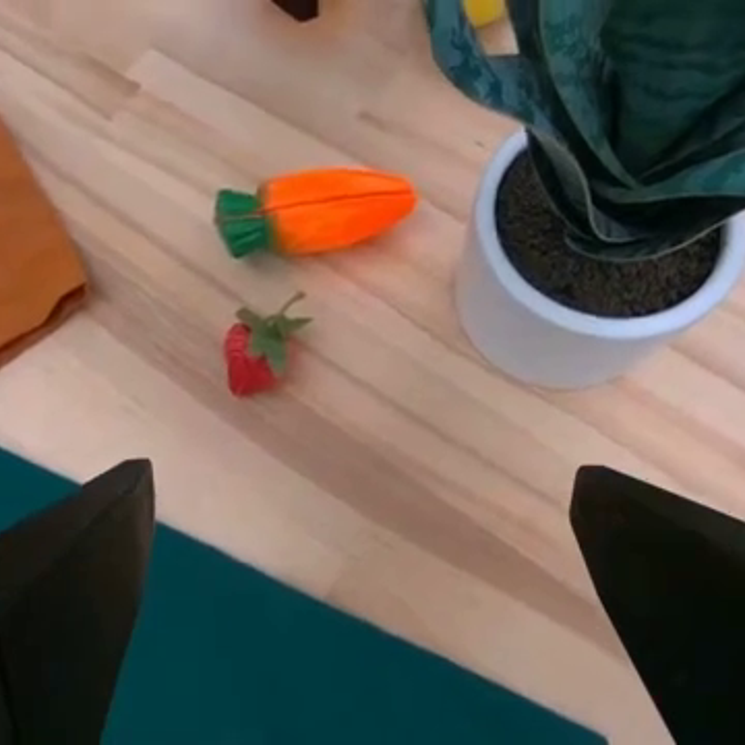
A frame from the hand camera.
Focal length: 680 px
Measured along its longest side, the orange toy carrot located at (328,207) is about 3.6 in.
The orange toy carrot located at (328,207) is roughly 1.4 in across.
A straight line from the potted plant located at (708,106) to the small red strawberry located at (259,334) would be 7.1 in long.
